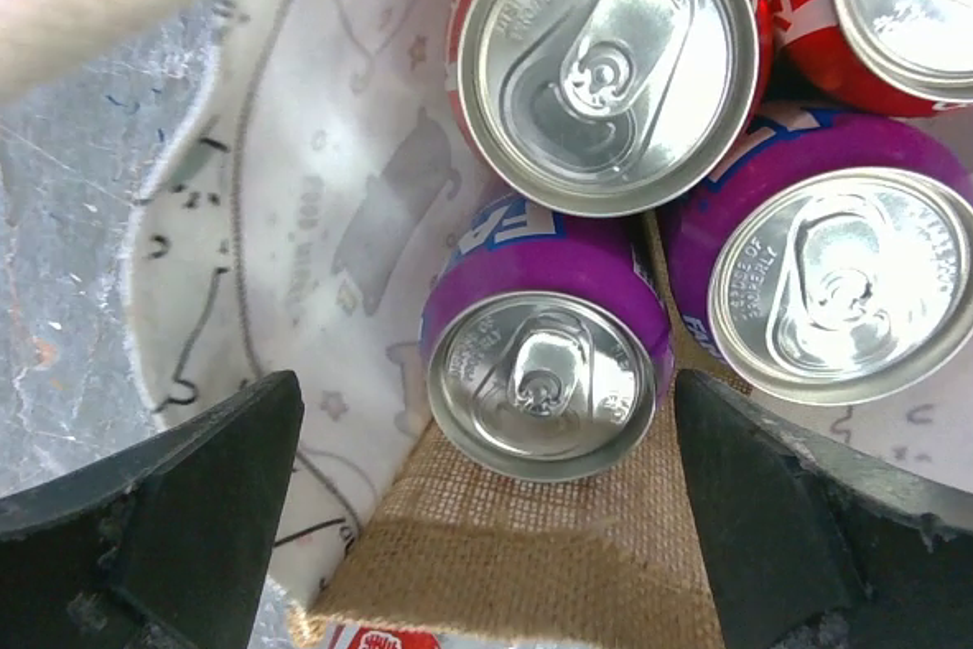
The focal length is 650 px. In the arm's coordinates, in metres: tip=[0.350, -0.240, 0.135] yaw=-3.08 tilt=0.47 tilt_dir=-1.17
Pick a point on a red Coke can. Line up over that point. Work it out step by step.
Red Coke can: at (891, 17)
Spot straight below the gripper: (483, 380)
Gap right in the picture ≈ 0.070 m
Gap up in the picture ≈ 0.078 m
Picture right, in the arm's axes = (cos(yaw), sin(yaw)) = (cos(-3.08), sin(-3.08)) = (-0.998, -0.062)
Picture up, in the arm's axes = (-sin(yaw), cos(yaw)) = (0.062, -0.998)
Move = gap right * picture right + gap up * picture up = 0.070 * (-0.998, -0.062) + 0.078 * (0.062, -0.998) = (-0.065, -0.082) m
New position = tip + move = (0.350, -0.240) + (-0.065, -0.082) = (0.285, -0.322) m
Distance to move = sqrt((-0.065)^2 + (-0.082)^2) = 0.105 m
Lined up to begin with (within 0.02 m)? 0.105 >= 0.02, so no
